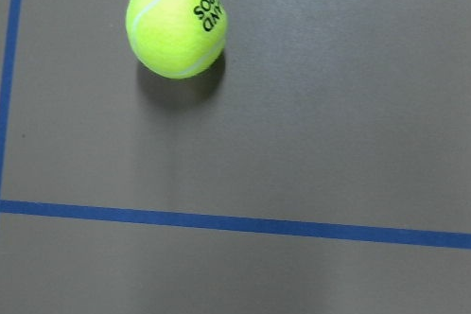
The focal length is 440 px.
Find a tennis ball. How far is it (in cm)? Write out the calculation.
Location: (176, 21)
Opposite edges: (126, 25), (227, 25)
Size in pixels = 227 - 126 = 101 px
Physical size ≈ 6.6 cm
Distance from the camera = focal length · physical size / size in pixels = 440 · 6.6 / 101 = 28.8 cm
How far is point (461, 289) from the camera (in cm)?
28.5
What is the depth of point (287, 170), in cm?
31.3
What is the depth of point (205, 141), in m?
0.327
